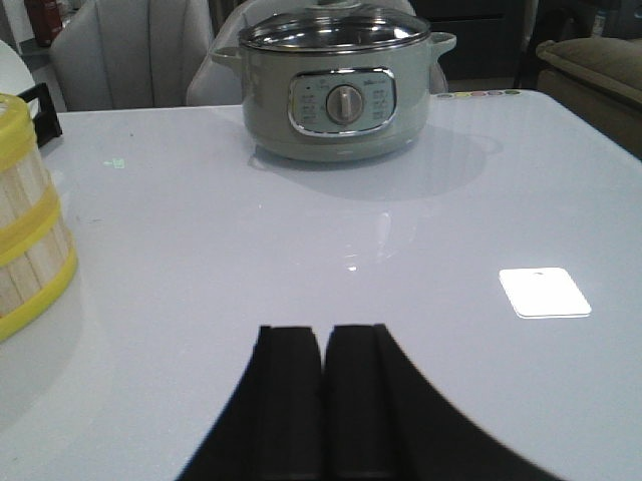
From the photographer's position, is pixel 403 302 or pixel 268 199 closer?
pixel 403 302

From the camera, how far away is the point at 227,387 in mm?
317

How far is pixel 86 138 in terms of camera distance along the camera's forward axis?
29.07 inches

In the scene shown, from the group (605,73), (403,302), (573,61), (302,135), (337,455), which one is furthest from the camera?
(573,61)

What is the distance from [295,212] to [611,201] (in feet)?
1.045

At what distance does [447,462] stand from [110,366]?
0.318 m

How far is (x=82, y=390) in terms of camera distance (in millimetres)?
321

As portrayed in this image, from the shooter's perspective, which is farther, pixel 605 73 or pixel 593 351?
pixel 605 73

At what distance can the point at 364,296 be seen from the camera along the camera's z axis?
0.388 meters

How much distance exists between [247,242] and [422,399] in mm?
390

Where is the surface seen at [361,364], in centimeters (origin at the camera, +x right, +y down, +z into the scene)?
(0.9, 2.8, 10.1)

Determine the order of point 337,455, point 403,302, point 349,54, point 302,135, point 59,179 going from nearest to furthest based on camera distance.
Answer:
point 337,455 < point 403,302 < point 349,54 < point 302,135 < point 59,179

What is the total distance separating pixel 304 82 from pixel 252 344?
0.997ft

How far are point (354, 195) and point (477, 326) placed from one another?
0.224m

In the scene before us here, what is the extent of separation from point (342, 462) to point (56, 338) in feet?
1.146

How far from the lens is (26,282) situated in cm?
37.5

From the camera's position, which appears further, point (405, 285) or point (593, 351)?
point (405, 285)

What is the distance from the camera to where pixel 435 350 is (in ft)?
1.102

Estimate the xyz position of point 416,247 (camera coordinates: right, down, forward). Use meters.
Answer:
(0.089, 0.016, 0.444)

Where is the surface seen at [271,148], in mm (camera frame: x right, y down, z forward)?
(-57, -98, 603)

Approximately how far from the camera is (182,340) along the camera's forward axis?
35.6 centimetres

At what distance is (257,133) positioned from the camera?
1.997 ft

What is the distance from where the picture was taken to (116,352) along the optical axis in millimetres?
349
